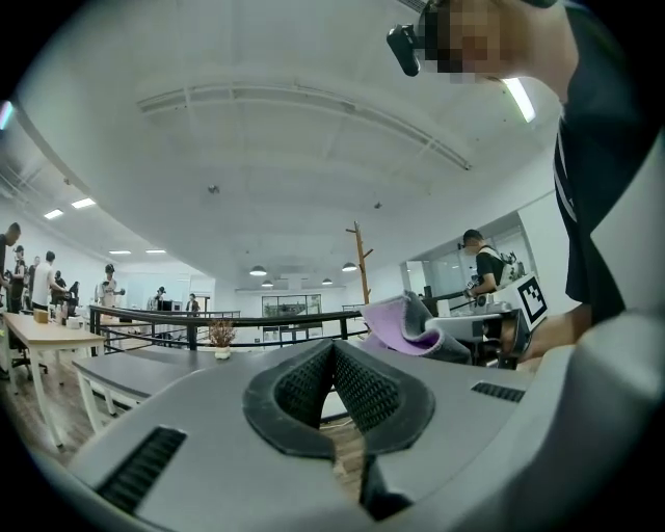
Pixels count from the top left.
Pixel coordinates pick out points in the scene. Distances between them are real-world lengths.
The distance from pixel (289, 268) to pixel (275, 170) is 4.337 meters.
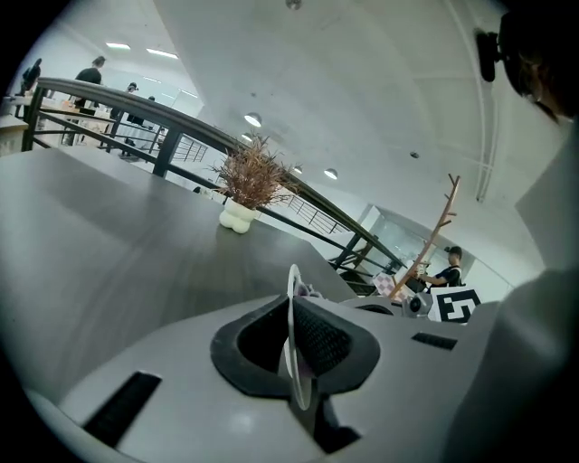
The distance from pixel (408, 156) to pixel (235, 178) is 4.680 meters.
